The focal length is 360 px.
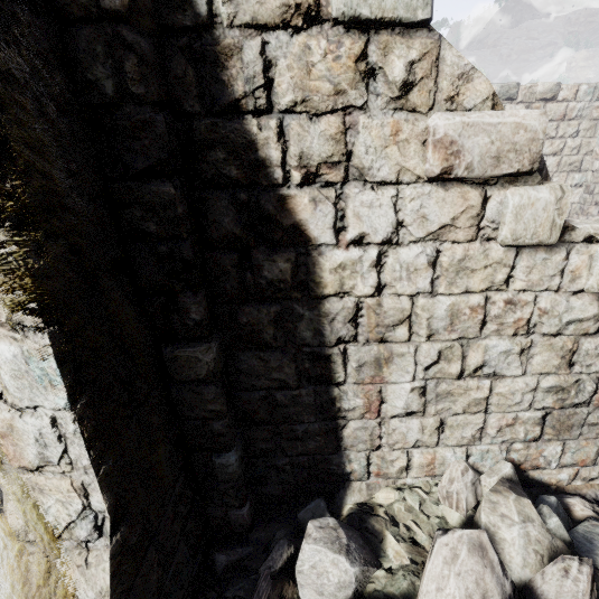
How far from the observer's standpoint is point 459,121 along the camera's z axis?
7.07 feet

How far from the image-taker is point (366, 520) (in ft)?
10.5

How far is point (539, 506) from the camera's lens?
290 centimetres

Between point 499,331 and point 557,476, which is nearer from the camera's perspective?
point 499,331

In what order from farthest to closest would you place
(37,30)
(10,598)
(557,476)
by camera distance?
(557,476) > (10,598) > (37,30)

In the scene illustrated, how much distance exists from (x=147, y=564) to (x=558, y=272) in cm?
351

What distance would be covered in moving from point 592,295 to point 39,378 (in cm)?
366

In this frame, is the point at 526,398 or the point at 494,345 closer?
the point at 494,345

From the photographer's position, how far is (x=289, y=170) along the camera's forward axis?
234 centimetres

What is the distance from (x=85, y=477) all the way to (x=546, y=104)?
13.2m

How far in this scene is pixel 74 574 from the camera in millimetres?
1942

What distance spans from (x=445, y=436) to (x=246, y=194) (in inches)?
111

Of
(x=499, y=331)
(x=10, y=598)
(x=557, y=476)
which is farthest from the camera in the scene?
(x=557, y=476)

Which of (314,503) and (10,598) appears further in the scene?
(314,503)

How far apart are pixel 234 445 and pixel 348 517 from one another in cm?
135

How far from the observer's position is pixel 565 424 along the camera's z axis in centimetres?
329

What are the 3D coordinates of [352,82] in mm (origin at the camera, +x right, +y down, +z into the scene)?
(317, -1268, 2131)

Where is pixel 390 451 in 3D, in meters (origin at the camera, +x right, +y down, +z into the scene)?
(0.90, 1.50, 3.42)

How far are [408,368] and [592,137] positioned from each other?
1200cm

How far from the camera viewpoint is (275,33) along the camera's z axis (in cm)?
204

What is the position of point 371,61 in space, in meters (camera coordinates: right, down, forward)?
(0.42, -1.36, 2.09)

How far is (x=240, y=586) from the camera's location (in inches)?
120

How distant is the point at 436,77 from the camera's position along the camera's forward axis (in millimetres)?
2113
